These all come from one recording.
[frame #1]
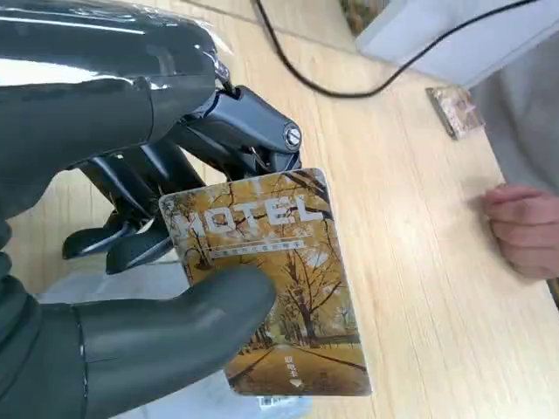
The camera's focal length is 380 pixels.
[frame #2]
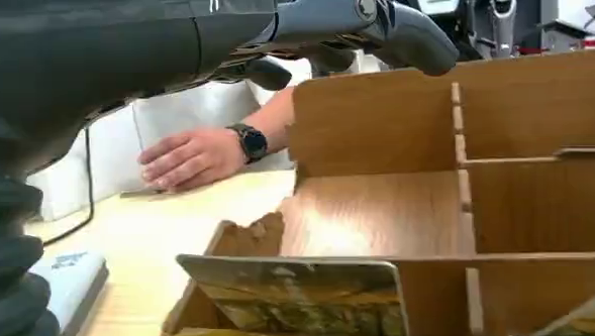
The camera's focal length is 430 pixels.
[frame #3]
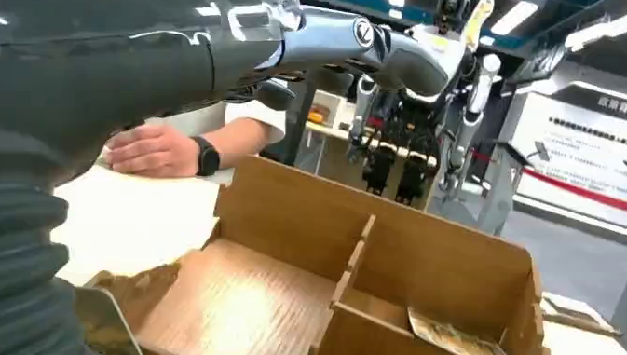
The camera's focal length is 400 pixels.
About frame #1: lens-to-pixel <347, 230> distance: 30.8 cm
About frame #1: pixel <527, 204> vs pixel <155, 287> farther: pixel <527, 204>
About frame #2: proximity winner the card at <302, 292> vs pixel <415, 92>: the card at <302, 292>
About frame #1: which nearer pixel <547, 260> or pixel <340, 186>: pixel <340, 186>
